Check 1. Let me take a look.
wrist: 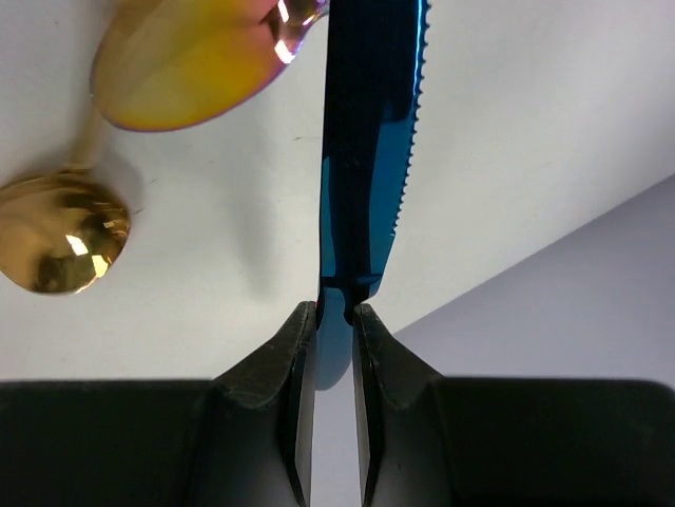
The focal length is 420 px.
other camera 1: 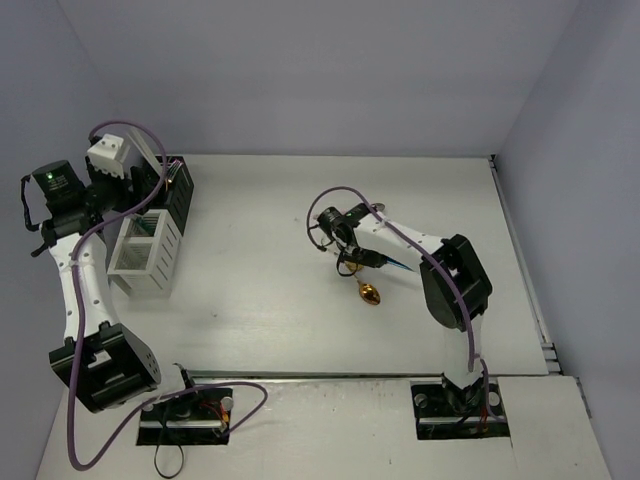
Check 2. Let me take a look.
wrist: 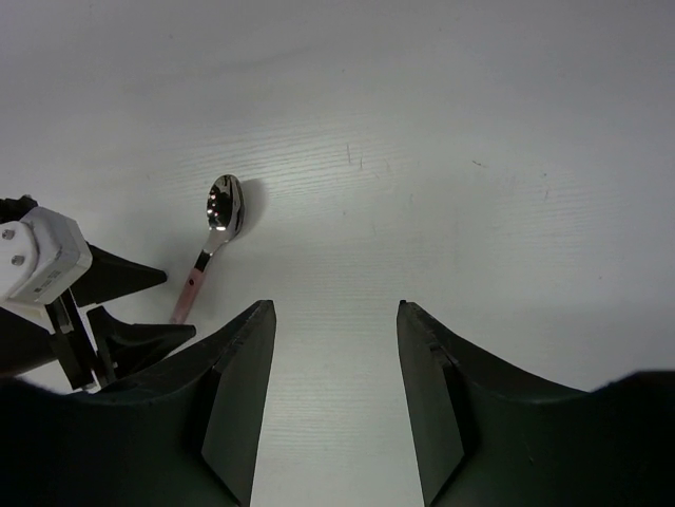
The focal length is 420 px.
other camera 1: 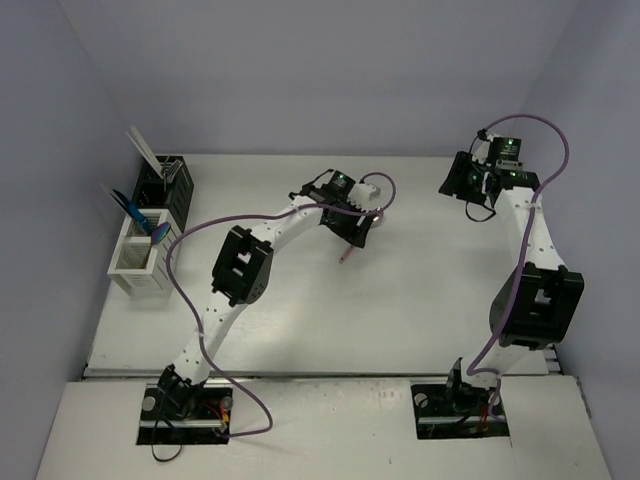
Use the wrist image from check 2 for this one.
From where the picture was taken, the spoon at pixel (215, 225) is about 35.4 centimeters away.
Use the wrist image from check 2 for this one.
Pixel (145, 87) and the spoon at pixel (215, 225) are 15.8 centimeters apart.
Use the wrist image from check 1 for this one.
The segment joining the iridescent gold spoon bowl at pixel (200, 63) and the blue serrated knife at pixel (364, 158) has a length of 4.8 centimeters.
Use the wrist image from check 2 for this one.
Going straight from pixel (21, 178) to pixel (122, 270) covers 21.3 centimeters.
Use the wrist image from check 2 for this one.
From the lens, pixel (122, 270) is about 35.6 centimeters away.
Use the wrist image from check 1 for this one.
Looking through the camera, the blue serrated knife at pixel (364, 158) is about 8.9 centimeters away.
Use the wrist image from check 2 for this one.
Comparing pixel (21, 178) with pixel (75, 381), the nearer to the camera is pixel (75, 381).
